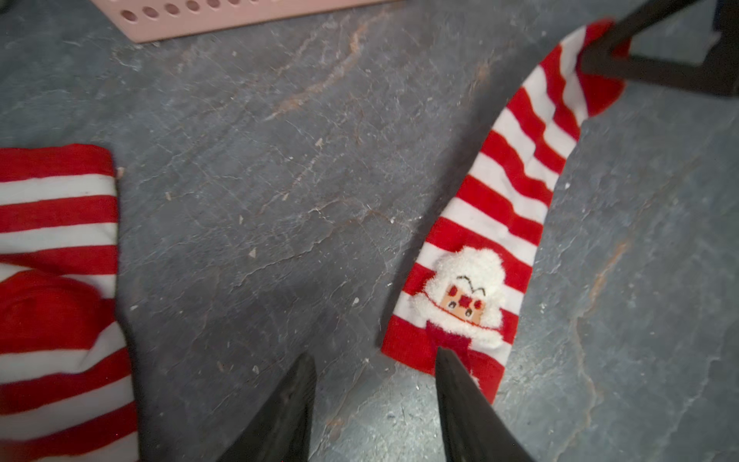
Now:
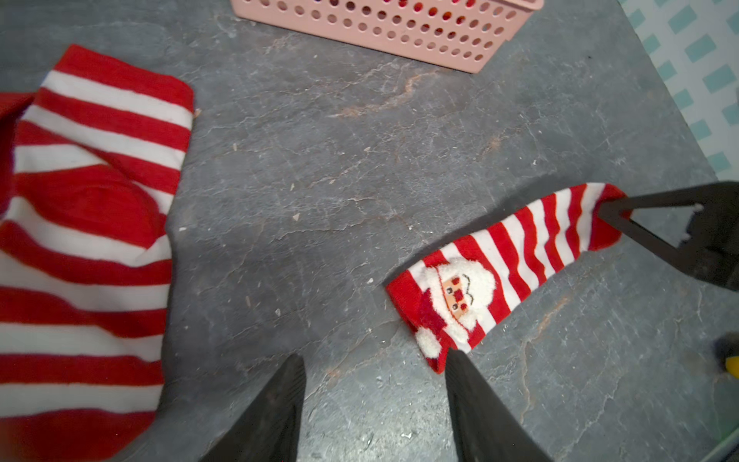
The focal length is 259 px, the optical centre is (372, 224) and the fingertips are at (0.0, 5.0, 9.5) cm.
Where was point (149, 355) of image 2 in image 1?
[125, 457]
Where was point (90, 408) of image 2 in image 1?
out of view
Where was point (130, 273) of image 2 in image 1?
[80, 380]
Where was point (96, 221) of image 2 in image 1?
[27, 336]
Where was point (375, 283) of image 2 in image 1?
[362, 302]
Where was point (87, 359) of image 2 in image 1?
out of view
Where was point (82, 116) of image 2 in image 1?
out of view
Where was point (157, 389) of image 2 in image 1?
out of view
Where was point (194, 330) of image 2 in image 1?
[171, 415]
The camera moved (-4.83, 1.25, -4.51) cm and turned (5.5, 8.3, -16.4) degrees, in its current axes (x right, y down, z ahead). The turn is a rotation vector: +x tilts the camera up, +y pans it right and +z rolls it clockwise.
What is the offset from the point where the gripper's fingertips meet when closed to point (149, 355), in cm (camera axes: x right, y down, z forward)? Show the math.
Match in image 1: (125, 457)
Lens distortion: small
With the camera's turn undone = (125, 457) rotated by (-5.5, -8.3, 16.4) degrees = (-74, 449)
Parallax in x = -74 - 149 = -223 px
Pixels from centre = -74 - 372 = -446 px
Depth = (focal length * move right - pixels from centre * move ahead) / parallax = (259 * (-4.83) - (-446) * (-4.51)) / (-223) = (-1250.97 - 2011.46) / (-223) = -3262.43 / (-223) = 14.6 cm
Right of the camera: about -12.6 cm
Down from the camera: about 6.9 cm
Offset = (right, down, depth) - fingertips = (-12.6, 6.9, 14.6) - (0.0, 5.0, 9.5) = (-12.6, 1.9, 5.1) cm
Between the fingers? no
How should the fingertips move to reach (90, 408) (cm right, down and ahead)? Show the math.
Match in image 1: out of view, so can't triangulate
Depth by eye: about 13.1 cm
Right of the camera: about -14.3 cm
Down from the camera: about 8.7 cm
Offset = (right, down, depth) - fingertips = (-14.3, 8.7, 13.1) - (0.0, 5.0, 9.5) = (-14.3, 3.7, 3.6) cm
Between the fingers? no
